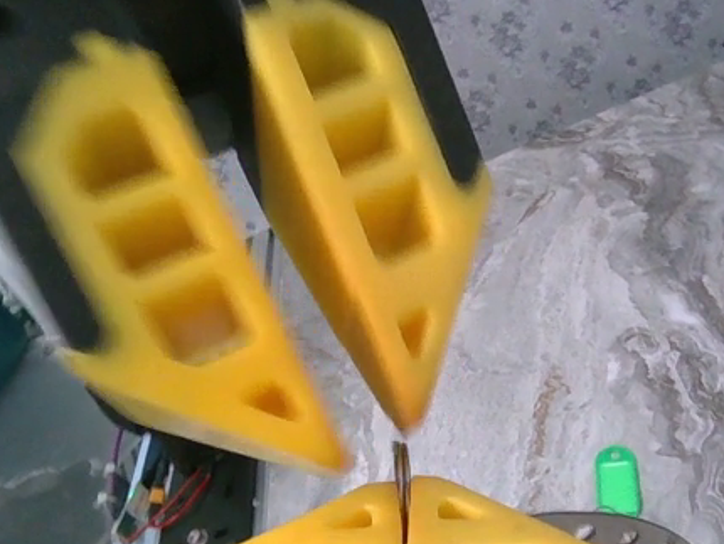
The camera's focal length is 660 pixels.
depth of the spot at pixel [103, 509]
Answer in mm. Looks like 533 millimeters.
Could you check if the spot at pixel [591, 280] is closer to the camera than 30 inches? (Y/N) Y.
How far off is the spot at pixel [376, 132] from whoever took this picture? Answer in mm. Around 97 millimeters.
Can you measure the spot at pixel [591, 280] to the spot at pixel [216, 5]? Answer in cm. Around 43.3 centimeters.
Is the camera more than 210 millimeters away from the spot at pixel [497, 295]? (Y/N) Y.
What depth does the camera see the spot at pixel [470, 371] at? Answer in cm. Approximately 47.2 centimeters.
